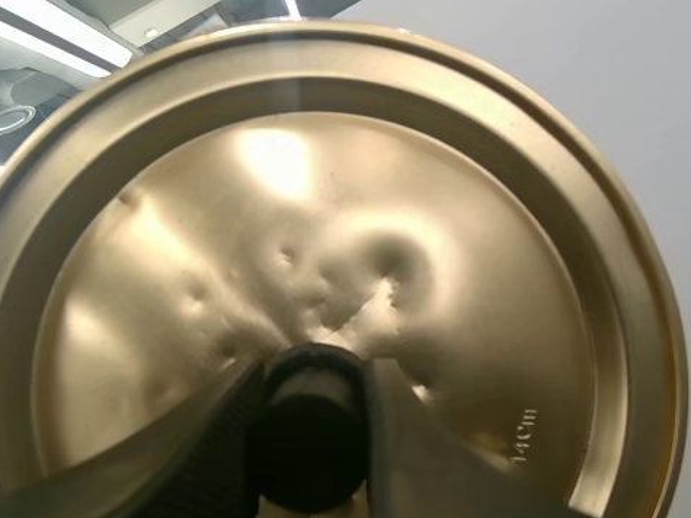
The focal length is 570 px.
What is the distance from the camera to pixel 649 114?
30.5 centimetres

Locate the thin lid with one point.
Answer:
(307, 230)

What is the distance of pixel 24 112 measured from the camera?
256.6 centimetres

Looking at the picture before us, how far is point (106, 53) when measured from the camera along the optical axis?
221.8 cm

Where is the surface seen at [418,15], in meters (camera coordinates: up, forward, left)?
(0.132, 0.299, -0.039)

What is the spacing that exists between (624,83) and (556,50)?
4.3 centimetres

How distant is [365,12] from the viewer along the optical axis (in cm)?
30.0

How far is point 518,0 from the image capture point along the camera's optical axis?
29.6cm

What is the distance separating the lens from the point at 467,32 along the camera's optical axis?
11.78 inches

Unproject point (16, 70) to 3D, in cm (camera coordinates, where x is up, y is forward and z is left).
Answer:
(80.9, 245.6, 140.7)

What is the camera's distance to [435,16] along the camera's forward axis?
29.9 centimetres

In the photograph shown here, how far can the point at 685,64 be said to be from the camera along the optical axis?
0.301 m
